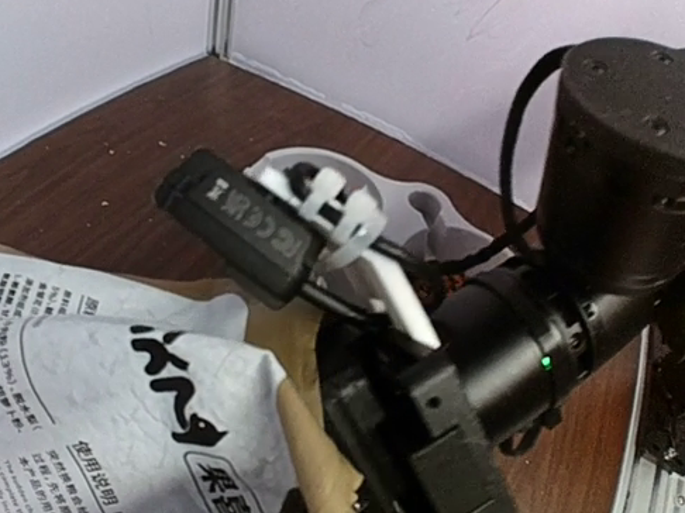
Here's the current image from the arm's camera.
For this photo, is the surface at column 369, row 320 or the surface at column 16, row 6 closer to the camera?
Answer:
surface at column 369, row 320
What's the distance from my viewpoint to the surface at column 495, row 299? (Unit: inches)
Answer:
6.2
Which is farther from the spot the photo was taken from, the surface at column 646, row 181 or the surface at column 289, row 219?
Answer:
surface at column 289, row 219
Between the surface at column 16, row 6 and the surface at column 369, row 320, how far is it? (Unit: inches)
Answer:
20.4
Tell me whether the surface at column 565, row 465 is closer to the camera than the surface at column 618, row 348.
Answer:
no
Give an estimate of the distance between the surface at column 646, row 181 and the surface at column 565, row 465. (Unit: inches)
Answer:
13.0
